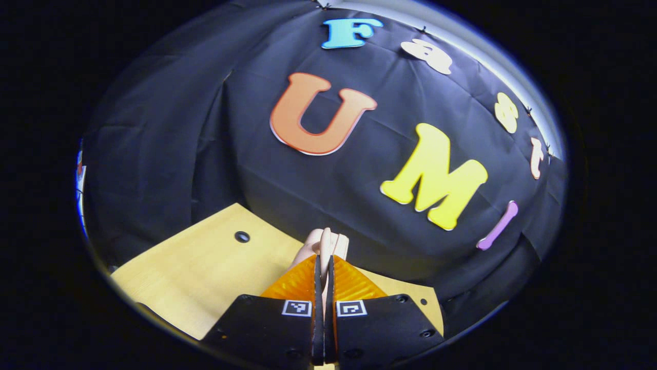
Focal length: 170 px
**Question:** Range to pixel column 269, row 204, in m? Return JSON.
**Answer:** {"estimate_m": 0.54}

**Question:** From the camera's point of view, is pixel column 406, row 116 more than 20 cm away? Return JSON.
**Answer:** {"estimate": true}

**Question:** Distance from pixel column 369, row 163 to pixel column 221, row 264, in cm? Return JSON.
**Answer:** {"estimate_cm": 52}

